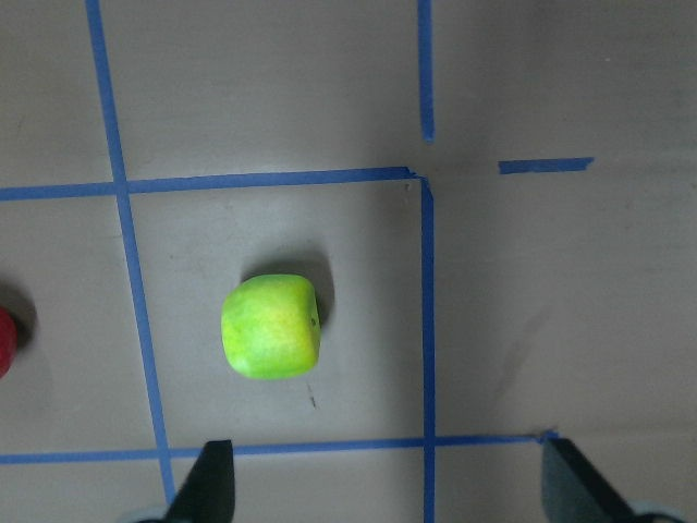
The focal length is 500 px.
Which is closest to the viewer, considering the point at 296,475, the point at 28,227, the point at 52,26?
the point at 52,26

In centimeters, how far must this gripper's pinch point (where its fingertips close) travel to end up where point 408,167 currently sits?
26.6

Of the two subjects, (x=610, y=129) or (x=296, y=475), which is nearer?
(x=610, y=129)

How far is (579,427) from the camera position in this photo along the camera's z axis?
448mm

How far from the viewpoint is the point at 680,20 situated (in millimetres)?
364

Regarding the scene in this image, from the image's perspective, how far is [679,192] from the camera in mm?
396

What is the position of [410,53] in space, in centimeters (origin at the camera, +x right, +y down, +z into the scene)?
(4.2, -15.2, 36.9)

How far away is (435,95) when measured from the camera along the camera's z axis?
1.236 feet

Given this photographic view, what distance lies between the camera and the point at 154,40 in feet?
1.200

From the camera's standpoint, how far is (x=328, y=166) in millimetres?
390

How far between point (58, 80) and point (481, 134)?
0.319 meters

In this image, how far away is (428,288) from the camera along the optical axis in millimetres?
415

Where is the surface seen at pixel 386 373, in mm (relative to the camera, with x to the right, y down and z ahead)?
(28, 97, 434)

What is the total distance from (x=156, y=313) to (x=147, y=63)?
0.195 meters

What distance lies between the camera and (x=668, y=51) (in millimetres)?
369

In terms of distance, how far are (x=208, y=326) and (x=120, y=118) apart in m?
0.177

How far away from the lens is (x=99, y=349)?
0.427 metres

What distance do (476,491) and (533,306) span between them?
0.185 m

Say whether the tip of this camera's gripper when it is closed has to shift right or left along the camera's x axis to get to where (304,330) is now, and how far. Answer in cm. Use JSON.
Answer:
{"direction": "left", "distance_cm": 4.6}

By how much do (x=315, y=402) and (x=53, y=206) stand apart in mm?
266

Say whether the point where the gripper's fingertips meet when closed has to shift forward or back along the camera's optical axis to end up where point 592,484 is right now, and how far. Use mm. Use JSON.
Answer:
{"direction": "back", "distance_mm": 43}

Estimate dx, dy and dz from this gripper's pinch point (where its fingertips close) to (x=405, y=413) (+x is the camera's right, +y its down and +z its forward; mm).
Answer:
(34, 76, 284)

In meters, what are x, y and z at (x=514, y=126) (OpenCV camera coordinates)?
(0.123, -0.102, 0.383)

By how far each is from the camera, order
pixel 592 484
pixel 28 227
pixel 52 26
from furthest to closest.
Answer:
1. pixel 28 227
2. pixel 52 26
3. pixel 592 484

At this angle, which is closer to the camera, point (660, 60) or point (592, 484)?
point (592, 484)

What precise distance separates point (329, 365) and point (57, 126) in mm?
284

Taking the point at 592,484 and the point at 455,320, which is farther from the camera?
the point at 455,320
